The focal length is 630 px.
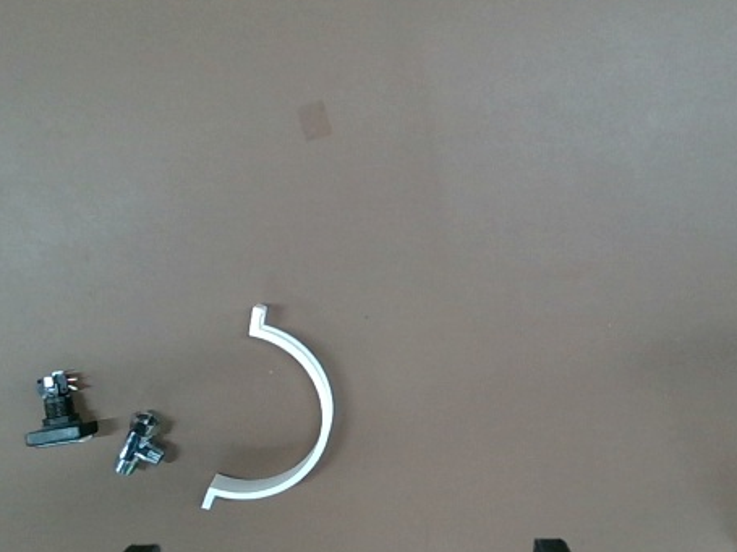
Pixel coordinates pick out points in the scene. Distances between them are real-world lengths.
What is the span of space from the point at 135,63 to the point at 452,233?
0.305 metres

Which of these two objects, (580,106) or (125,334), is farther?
(125,334)

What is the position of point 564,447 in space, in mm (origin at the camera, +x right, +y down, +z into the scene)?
(180, 158, 561)

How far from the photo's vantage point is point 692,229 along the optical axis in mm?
537

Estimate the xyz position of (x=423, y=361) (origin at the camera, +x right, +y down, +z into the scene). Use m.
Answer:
(0.050, 0.077, 0.559)

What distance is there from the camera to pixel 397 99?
0.539 m

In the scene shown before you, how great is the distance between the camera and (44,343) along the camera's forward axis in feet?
1.885

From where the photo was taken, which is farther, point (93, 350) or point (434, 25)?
point (93, 350)

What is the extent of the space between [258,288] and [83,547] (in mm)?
307

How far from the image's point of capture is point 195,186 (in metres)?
0.555

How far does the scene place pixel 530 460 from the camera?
1.849ft

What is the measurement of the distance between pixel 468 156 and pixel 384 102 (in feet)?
0.276

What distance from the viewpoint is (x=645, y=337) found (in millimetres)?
548

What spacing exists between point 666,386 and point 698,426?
0.050 meters

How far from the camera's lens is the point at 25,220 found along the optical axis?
1.853 feet

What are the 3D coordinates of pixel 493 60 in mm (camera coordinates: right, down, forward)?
(105, -179, 533)

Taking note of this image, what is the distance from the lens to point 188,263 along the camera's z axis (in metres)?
0.561

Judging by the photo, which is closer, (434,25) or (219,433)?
(434,25)

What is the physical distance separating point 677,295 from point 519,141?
195 millimetres

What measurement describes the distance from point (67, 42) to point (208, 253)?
8.25 inches

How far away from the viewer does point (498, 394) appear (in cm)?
55.9
